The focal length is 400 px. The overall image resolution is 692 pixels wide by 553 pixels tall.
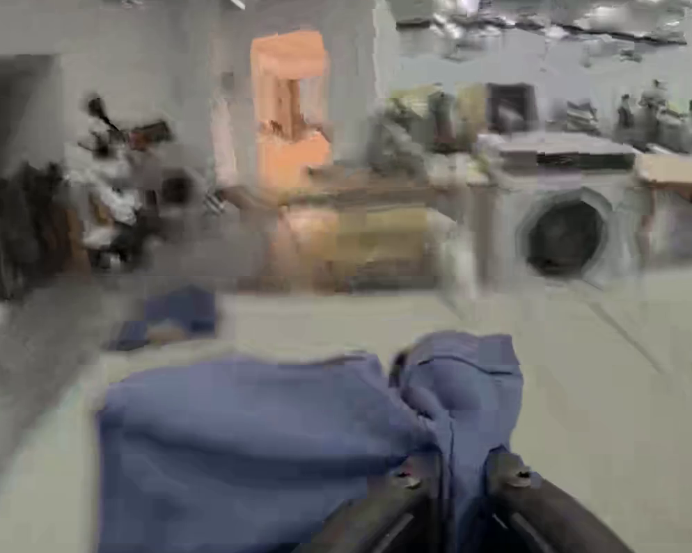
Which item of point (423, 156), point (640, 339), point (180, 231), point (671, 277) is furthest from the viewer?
point (180, 231)

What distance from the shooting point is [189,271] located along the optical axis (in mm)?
3006

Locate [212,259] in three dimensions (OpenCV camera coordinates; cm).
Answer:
(-108.9, -13.1, 315.8)

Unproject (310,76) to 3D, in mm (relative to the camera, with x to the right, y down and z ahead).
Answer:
(-709, -3174, 5924)

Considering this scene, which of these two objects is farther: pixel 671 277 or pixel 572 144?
pixel 572 144

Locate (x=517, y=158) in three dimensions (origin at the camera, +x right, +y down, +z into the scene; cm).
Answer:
(59.1, -42.8, 126.9)

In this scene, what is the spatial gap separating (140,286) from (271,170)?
4.259m

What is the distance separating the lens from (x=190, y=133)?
18.377 ft

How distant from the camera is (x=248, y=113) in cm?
611.2

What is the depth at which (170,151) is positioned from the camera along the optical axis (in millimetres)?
5214

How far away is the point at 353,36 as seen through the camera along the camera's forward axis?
17.886 ft

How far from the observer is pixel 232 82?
5922mm

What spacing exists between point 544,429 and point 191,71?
6378 mm

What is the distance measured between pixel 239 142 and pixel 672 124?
23.886 feet

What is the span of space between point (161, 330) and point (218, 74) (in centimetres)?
586.4

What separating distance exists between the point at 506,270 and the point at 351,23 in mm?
5540

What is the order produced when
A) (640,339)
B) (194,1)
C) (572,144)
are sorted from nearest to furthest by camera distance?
(640,339) → (572,144) → (194,1)

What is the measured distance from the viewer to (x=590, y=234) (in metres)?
1.367

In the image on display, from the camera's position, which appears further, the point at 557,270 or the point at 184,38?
the point at 184,38

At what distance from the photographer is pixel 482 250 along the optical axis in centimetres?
150.1

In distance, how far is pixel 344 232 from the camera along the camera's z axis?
6.250 ft

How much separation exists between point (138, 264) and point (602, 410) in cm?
366.8

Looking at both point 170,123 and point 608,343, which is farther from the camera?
point 170,123
